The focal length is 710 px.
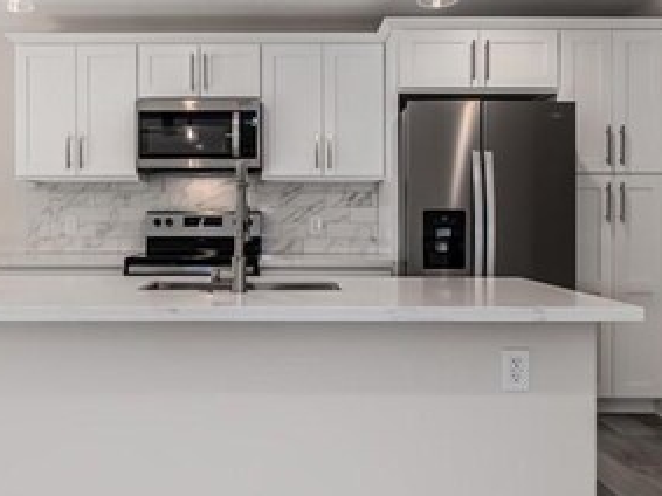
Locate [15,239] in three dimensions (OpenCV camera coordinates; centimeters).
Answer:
(-205, -6, 445)

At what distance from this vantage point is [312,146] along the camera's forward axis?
4228 mm

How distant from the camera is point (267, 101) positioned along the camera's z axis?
4195 mm

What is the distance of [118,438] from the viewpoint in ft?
6.62

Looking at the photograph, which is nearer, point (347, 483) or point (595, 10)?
point (347, 483)

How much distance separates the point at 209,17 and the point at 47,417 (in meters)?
3.07

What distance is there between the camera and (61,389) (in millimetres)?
2009

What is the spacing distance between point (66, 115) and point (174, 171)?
0.72 m

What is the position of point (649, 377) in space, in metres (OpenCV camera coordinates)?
(1.74, 0.71, 4.07)

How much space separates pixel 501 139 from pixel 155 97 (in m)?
2.00

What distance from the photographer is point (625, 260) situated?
4.04m

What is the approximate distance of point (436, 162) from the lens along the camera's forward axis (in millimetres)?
3753

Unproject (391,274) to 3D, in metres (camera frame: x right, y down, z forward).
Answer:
(0.32, 0.14, 3.97)

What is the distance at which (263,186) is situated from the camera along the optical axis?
4525mm

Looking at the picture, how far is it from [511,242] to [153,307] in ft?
7.83

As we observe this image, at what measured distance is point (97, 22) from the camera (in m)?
4.35

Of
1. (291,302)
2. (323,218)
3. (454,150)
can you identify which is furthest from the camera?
(323,218)

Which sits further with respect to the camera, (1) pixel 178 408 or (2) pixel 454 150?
(2) pixel 454 150

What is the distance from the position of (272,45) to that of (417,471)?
2858 millimetres

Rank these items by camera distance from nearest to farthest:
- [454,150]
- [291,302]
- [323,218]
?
1. [291,302]
2. [454,150]
3. [323,218]

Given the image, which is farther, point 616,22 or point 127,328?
point 616,22

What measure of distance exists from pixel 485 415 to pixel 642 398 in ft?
8.16

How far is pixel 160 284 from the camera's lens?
247 cm
